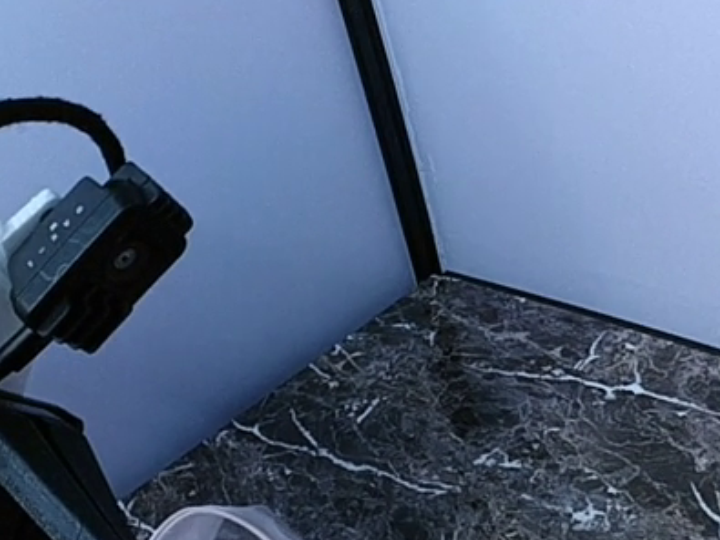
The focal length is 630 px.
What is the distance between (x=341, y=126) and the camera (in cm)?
79.1

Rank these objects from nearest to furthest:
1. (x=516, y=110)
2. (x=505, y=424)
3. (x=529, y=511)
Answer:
(x=529, y=511)
(x=505, y=424)
(x=516, y=110)

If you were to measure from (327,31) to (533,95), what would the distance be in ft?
0.906

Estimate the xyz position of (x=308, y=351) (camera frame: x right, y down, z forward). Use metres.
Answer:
(-0.066, 0.104, 0.799)

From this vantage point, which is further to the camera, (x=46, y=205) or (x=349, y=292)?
(x=349, y=292)

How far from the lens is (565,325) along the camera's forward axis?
67.5cm

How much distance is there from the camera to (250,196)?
71.8 centimetres

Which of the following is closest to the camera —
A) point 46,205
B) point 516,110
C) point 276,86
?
point 46,205

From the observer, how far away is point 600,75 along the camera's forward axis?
567 mm

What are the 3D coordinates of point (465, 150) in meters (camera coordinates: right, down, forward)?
(0.130, -0.149, 0.759)

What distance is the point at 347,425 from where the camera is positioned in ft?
2.058

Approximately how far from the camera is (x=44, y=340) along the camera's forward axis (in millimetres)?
167

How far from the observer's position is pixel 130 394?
2.112 feet

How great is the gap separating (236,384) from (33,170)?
13.50 inches

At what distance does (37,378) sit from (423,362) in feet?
1.375

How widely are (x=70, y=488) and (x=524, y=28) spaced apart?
0.611m

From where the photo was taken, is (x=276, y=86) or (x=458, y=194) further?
(x=458, y=194)

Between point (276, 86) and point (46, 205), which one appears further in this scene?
point (276, 86)

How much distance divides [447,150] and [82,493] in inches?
27.46

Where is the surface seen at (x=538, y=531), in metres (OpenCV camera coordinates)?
(0.142, 0.204, 0.449)

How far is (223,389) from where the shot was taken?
28.39 inches

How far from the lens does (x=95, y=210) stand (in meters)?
0.157

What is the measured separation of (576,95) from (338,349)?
405 mm
